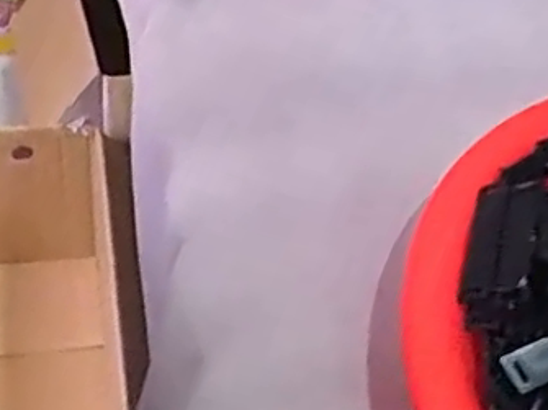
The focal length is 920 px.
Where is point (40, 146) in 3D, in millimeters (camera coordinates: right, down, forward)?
(-213, -54, 825)

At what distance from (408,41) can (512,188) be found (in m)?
0.143

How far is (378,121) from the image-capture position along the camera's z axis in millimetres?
385

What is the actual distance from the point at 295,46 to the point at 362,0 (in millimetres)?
43

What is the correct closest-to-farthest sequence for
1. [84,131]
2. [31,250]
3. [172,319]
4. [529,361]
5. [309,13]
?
[529,361]
[172,319]
[309,13]
[84,131]
[31,250]

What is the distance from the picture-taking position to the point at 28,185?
0.866 meters

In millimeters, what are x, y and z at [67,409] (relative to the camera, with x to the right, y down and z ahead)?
(-196, 195, 868)

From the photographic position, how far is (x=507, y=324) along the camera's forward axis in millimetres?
263

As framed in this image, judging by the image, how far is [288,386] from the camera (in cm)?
27.8

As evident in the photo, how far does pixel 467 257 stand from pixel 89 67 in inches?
54.04

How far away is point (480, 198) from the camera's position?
11.71 inches

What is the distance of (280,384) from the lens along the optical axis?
0.279 m

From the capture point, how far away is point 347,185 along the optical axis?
34.2 centimetres

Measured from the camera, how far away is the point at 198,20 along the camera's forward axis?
0.400 m

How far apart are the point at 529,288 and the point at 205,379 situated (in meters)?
0.097

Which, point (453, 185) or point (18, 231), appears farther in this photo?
point (18, 231)

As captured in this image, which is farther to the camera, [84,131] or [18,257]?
[18,257]

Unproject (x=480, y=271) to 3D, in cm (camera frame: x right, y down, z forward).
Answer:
(6.0, 1.9, 27.5)

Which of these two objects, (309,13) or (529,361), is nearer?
(529,361)

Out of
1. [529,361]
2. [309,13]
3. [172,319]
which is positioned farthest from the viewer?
[309,13]

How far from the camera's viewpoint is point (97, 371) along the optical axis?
2.896 feet

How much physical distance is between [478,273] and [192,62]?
0.179m

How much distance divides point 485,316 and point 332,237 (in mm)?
73
